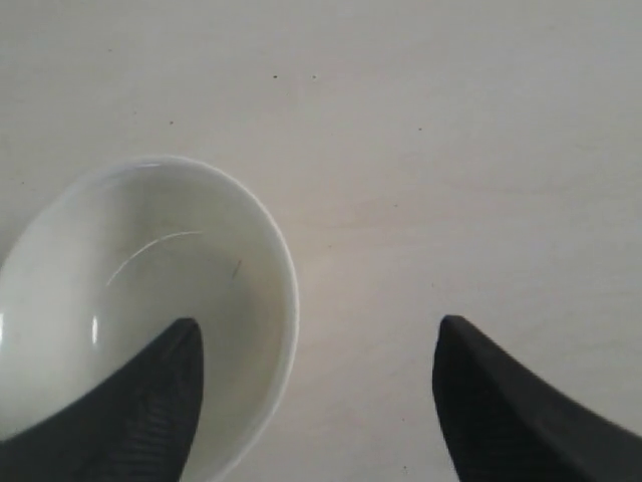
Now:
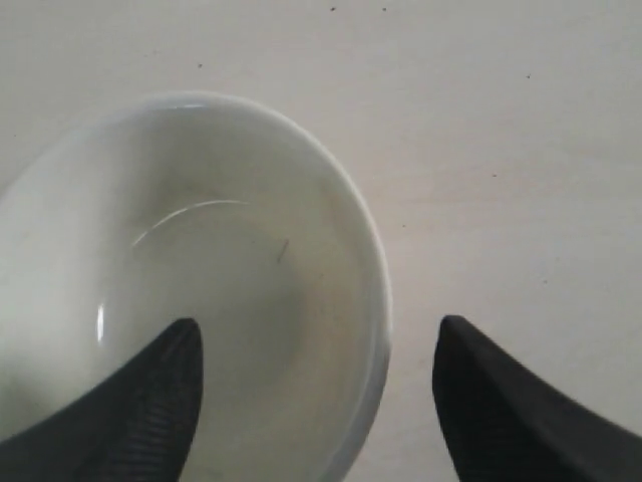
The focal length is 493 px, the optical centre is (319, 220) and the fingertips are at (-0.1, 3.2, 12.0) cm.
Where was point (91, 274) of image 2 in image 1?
[86, 293]
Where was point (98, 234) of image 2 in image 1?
[91, 262]
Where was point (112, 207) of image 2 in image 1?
[102, 241]
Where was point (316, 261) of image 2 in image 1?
[262, 276]
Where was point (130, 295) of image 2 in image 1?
[117, 309]
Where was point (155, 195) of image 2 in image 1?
[135, 230]
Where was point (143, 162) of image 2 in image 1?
[126, 205]
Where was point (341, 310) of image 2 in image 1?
[282, 314]
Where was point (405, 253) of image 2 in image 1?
[331, 268]
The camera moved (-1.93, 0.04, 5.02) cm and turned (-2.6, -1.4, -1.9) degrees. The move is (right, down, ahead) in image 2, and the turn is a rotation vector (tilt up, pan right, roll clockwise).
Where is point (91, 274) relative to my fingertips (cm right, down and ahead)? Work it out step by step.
Match in image 1: (86, 293)
Lens distortion: small
Corrected for the turn = (86, 293) rotated by (2.6, 1.4, 1.9) degrees = (100, 262)
Disparity in y = 262 - 274 = -12 px
Pixels from centre = 262 - 220 = 42 px
Depth = (focal length · move down - pixels from centre · move ahead) / disparity = (493 · 0.04 - 42 · 5.02) / (-12) = (19.72 - 210.84) / (-12) = -191.12 / (-12) = 15.9 cm
Right of the camera = (x - centre x) · depth / focal length = (91 - 319) · 15.9 / 493 = -7.4 cm
Down from the camera = (y - centre y) · depth / focal length = (274 - 220) · 15.9 / 493 = 1.7 cm
From the fingertips = (right, down, depth) - fingertips = (-7.4, 1.7, 15.9) - (-0.1, 3.2, 12.0) = (-7.3, -1.5, 3.9) cm
Between the fingers? no
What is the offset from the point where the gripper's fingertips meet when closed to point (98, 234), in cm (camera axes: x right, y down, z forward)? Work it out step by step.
Match in image 1: (91, 262)
Lens distortion: small
Corrected for the turn = (91, 262) rotated by (2.6, 1.4, 1.9) degrees = (105, 232)
Disparity in x = 105 - 98 = 7 px, too small to triangulate
Depth ≈ 16.7 cm
Right of the camera = (x - centre x) · depth / focal length = (98 - 319) · 16.7 / 493 = -7.5 cm
Down from the camera = (y - centre y) · depth / focal length = (234 - 220) · 16.7 / 493 = 0.5 cm
From the fingertips = (right, down, depth) - fingertips = (-7.5, 0.5, 16.7) - (-0.1, 3.2, 12.0) = (-7.4, -2.7, 4.7) cm
Between the fingers? no
